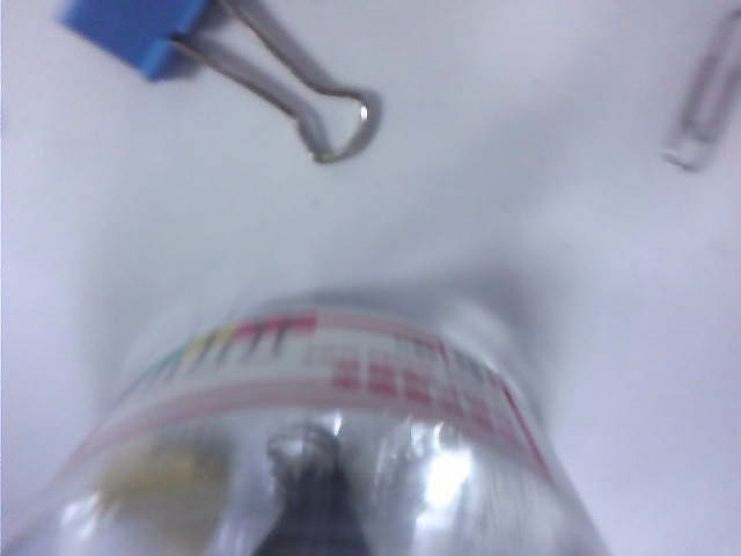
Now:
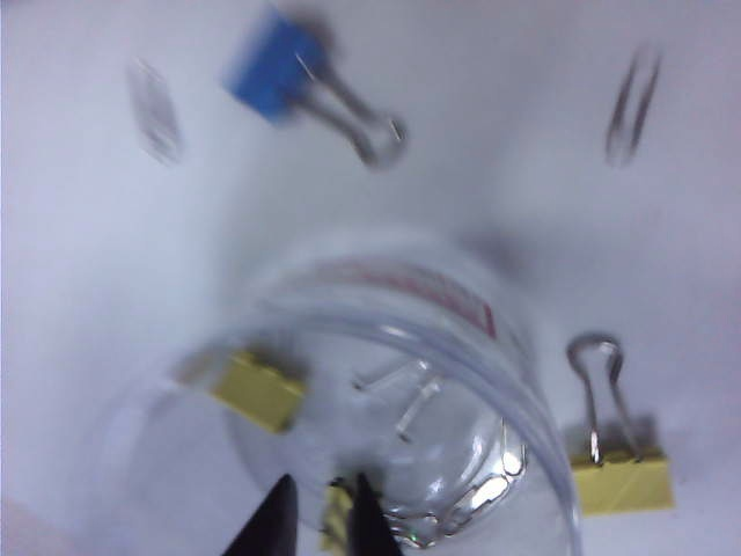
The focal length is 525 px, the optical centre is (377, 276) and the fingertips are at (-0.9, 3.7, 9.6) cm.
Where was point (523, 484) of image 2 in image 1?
out of view
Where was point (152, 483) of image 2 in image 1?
out of view
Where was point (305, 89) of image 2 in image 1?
[210, 33]
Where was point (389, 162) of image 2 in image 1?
[349, 157]
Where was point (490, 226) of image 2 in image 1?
[499, 257]
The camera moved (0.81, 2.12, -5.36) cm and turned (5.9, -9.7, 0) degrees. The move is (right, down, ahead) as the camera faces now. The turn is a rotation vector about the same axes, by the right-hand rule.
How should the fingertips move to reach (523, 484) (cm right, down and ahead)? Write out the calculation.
Same point in image 1: out of view, so can't triangulate
Depth by eye ≈ 16.2 cm
Right of the camera = (x − centre x) × depth / focal length = (523 − 377) × 16.2 / 525 = 4.5 cm
Down from the camera = (y − centre y) × depth / focal length = (484 − 276) × 16.2 / 525 = 6.4 cm
From the fingertips = (right, down, depth) − fingertips = (4.5, 6.4, 16.2) − (-0.9, 3.7, 9.6) = (5.4, 2.7, 6.6) cm
Between the fingers? no
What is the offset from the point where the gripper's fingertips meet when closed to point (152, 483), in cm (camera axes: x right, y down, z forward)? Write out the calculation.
Same point in image 1: out of view, so can't triangulate
Depth by eye ≈ 18.4 cm
Right of the camera = (x − centre x) × depth / focal length = (152 − 377) × 18.4 / 525 = -7.9 cm
Down from the camera = (y − centre y) × depth / focal length = (483 − 276) × 18.4 / 525 = 7.3 cm
From the fingertips = (right, down, depth) − fingertips = (-7.9, 7.3, 18.4) − (-0.9, 3.7, 9.6) = (-7.0, 3.6, 8.8) cm
Between the fingers? no
